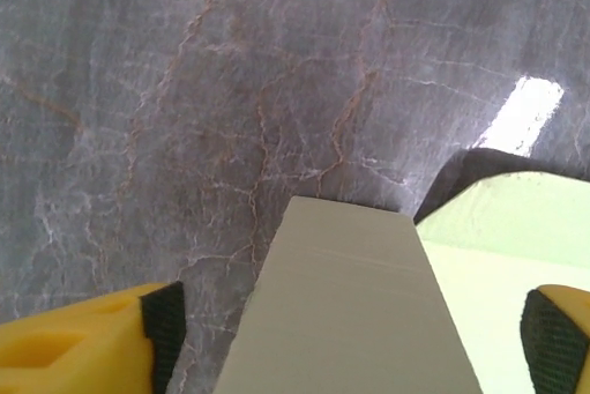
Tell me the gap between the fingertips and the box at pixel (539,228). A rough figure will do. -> about 9 centimeters
